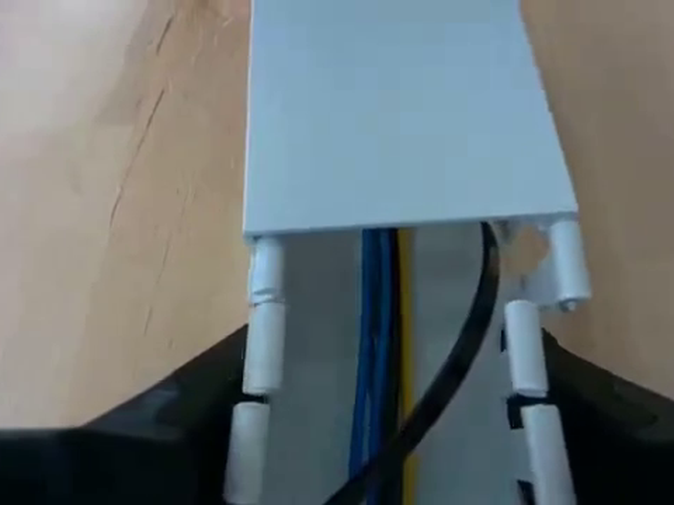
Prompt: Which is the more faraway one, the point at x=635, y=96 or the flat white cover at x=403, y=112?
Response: the point at x=635, y=96

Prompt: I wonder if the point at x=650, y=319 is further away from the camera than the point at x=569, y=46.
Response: no

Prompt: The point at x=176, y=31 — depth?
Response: roughly 0.140 metres

